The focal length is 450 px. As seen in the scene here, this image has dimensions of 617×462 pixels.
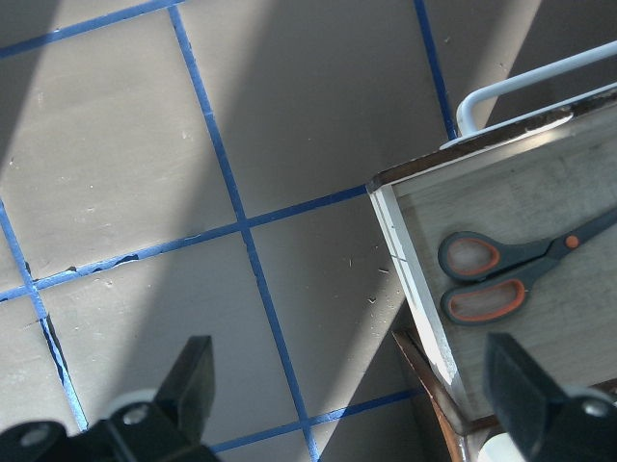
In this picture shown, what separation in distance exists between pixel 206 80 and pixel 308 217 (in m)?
0.173

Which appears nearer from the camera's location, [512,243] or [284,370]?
[512,243]

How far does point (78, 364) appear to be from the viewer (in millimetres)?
491

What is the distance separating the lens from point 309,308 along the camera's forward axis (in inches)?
19.35

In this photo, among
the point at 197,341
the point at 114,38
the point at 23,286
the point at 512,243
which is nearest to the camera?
the point at 197,341

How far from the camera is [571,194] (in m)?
0.372

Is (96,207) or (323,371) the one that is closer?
(96,207)

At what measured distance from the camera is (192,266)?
481 mm

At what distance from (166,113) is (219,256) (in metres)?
0.158

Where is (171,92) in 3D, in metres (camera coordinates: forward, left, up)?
(0.457, 0.148, 0.139)

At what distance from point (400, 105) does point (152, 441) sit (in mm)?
432

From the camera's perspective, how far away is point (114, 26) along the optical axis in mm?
448

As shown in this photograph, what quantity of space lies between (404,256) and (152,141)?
291mm

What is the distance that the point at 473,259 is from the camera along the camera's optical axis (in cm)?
37.0

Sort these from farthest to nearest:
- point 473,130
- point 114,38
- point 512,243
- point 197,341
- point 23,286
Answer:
point 23,286 > point 114,38 > point 512,243 > point 473,130 > point 197,341

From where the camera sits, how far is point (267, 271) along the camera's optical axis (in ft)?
1.590

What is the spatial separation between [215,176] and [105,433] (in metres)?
0.395

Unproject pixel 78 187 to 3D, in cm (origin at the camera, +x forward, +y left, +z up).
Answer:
(46.7, 24.7, 4.4)

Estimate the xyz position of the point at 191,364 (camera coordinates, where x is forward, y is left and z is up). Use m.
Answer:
(0.120, 0.033, -0.036)

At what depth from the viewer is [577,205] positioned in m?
0.372

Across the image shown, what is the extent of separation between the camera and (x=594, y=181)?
1.219 feet

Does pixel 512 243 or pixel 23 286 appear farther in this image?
pixel 23 286

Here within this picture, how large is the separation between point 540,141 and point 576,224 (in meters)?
0.088
